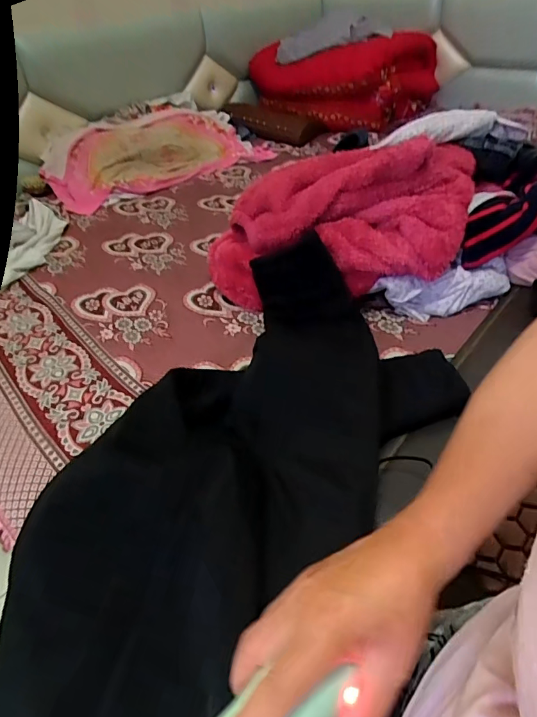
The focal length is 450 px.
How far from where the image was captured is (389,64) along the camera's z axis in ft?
5.146

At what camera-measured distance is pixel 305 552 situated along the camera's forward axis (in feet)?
1.382

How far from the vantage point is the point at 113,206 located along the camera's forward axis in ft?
4.411

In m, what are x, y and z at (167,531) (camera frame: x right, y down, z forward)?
(-0.099, 0.171, 0.447)

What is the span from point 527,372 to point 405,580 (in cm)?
17.1

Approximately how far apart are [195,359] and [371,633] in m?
0.592

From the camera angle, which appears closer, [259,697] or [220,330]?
[259,697]

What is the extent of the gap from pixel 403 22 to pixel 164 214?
4.539 feet

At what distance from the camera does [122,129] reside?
1497 millimetres

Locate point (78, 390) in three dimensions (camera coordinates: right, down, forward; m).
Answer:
(-0.315, 0.054, 0.752)

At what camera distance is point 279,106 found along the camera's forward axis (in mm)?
1832

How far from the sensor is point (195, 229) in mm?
1261

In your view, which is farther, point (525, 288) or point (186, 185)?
point (186, 185)

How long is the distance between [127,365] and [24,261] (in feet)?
1.563

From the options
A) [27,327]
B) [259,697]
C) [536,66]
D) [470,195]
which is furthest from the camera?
[536,66]

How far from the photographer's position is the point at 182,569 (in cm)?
42.2

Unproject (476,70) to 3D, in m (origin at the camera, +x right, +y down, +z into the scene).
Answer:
(0.737, -1.020, 1.607)

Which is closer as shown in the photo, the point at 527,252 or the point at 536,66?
the point at 527,252

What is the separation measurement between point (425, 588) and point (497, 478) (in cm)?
9.0

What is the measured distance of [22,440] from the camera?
0.676 metres

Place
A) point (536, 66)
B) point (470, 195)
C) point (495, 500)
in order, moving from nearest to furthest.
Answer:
point (495, 500)
point (470, 195)
point (536, 66)

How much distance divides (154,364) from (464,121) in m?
0.725

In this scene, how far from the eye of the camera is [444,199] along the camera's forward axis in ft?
2.514
